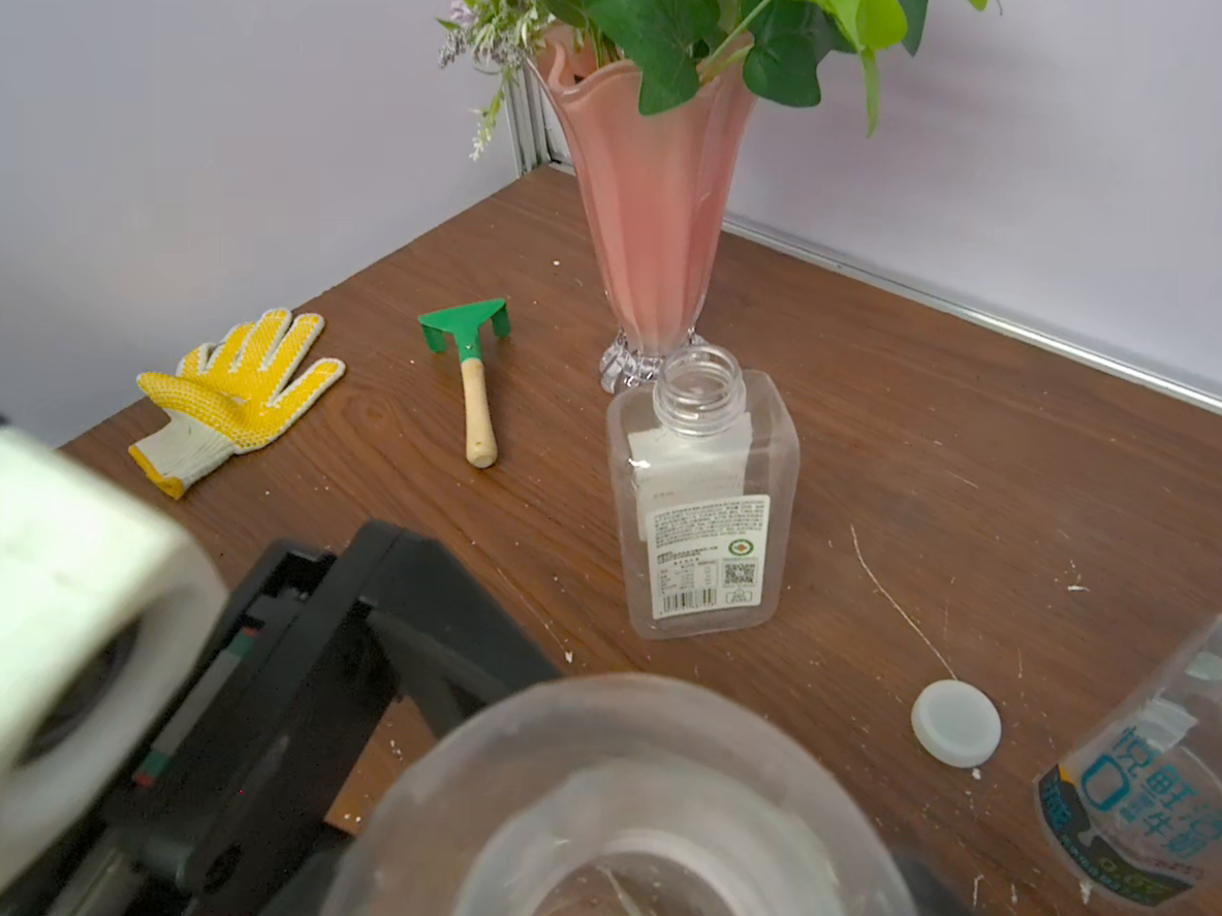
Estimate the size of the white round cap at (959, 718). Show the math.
Physical size ≈ 4.4 cm
Edges: (935, 756), (979, 689)
Size in the image = √((979 - 935)² + (756 - 689)²) = 80 px
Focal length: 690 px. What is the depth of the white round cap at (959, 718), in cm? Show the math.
Depth = focal length × physical size / size in the image = 690 × 4.4 / 80 = 38.0 cm
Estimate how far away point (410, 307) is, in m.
0.671
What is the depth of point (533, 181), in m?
0.824
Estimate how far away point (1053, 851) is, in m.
0.327
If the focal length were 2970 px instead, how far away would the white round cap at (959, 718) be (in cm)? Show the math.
Depth = focal length × physical size / size in the image = 2970 × 4.4 / 80 = 163.4 cm
